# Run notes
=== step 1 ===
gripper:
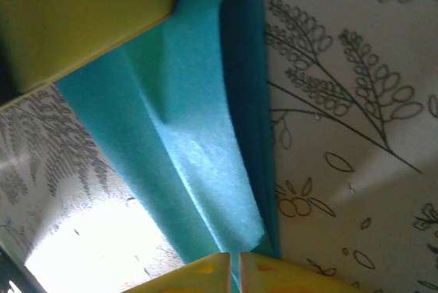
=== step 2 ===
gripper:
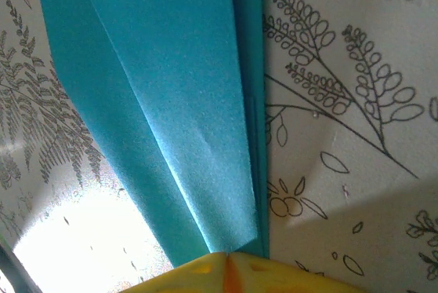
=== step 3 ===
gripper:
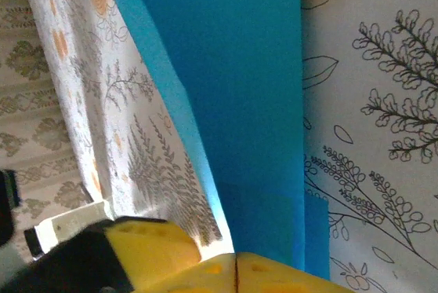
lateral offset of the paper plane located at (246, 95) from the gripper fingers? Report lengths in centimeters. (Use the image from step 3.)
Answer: 0.3 to the right
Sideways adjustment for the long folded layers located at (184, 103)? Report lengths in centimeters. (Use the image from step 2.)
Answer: 1.4 to the left
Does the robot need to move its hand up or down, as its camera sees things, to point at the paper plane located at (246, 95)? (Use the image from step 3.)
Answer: up
